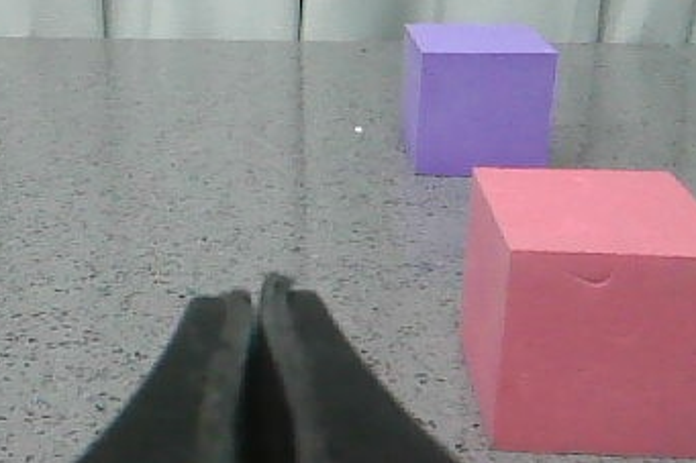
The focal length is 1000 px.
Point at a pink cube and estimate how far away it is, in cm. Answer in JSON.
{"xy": [603, 276], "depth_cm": 25.3}
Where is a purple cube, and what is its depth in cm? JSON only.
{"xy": [480, 80], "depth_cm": 45.3}
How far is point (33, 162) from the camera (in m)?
0.489
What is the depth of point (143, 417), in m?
0.088
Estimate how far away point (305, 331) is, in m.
0.108
